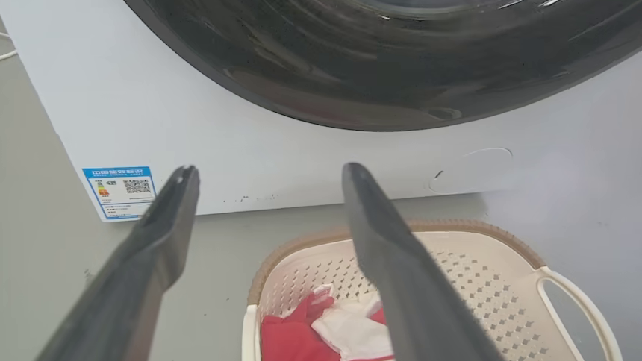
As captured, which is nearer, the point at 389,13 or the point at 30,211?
the point at 389,13

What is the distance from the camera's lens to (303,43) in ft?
0.949

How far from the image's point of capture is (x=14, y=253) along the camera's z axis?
440 millimetres

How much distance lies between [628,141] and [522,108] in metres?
0.525

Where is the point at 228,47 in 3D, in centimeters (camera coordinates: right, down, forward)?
(-6.8, -9.9, 26.1)

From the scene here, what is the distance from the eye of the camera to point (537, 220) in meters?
0.625

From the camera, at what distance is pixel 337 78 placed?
12.33 inches

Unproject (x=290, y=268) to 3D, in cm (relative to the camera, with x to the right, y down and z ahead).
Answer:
(-3.1, 8.7, 37.0)

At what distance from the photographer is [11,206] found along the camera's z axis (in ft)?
1.567

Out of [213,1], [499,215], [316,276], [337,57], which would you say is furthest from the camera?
[499,215]

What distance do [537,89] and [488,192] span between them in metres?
0.324

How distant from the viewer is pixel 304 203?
523mm

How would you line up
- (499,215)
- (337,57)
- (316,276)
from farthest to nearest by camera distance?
1. (499,215)
2. (316,276)
3. (337,57)

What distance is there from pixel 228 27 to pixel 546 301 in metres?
0.386

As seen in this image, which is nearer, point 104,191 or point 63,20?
point 63,20

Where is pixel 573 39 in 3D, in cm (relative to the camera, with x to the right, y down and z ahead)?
(21.0, -11.8, 31.3)

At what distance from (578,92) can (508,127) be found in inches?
3.22

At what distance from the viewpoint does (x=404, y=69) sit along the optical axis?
1.060ft

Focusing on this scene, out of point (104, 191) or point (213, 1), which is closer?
point (213, 1)

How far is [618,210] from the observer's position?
67.0 centimetres

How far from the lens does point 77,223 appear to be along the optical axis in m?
0.480

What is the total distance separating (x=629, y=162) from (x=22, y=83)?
118.4 centimetres

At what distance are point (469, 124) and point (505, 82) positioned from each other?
120mm
